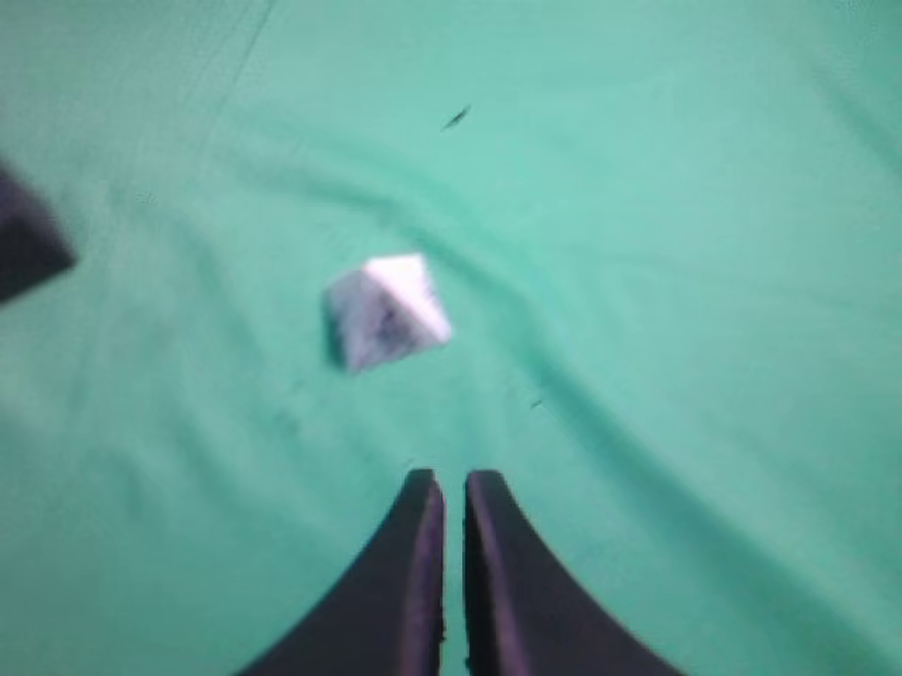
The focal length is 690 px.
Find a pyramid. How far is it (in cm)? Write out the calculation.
Pixel: (386, 313)
Endpoints: (333, 327), (434, 292)
Apparent size = sqrt((434 - 333)**2 + (327 - 292)**2) = 107 px
Real size ~ 6.2 cm
Distance from the camera = focal length * real size / apparent size = 690 * 6.2 / 107 = 40.0 cm
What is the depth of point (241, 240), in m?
0.427
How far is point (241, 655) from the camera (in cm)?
32.2
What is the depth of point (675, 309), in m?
0.386
